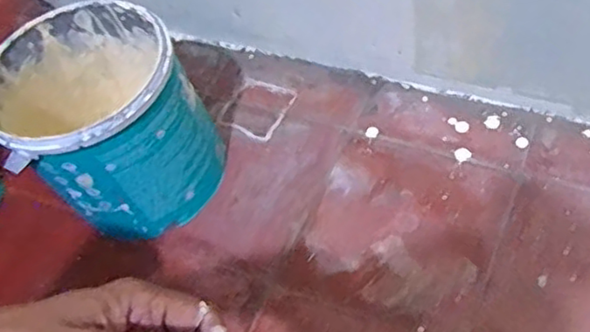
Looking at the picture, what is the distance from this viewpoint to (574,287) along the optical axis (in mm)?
597

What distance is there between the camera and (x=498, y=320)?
0.60m

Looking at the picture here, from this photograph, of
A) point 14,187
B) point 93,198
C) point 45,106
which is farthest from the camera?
point 14,187

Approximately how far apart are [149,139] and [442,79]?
13.43 inches

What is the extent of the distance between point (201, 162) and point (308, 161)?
12.2 centimetres

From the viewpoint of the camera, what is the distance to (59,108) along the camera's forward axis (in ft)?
2.54

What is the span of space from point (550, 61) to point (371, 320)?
0.33m

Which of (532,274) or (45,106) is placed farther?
(45,106)

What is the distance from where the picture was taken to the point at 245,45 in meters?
0.88

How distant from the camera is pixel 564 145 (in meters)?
0.68

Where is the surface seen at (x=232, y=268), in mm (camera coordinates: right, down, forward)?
(-64, 108, 697)

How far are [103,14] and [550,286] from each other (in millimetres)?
538

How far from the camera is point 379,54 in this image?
769 millimetres

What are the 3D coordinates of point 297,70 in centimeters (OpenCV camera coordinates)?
(0.5, -12.6, 84.1)

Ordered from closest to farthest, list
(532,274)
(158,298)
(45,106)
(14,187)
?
(158,298) < (532,274) < (45,106) < (14,187)

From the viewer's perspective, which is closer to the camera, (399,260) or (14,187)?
(399,260)

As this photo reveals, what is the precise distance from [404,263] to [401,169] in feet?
0.38

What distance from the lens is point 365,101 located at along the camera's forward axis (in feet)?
2.56

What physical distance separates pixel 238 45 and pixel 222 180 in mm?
217

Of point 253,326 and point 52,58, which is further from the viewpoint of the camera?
point 52,58

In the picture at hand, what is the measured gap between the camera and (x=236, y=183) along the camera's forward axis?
0.76 m

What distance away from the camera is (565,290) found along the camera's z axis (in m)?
0.60

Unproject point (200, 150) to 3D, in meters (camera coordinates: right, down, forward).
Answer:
(-0.099, -0.017, 0.709)
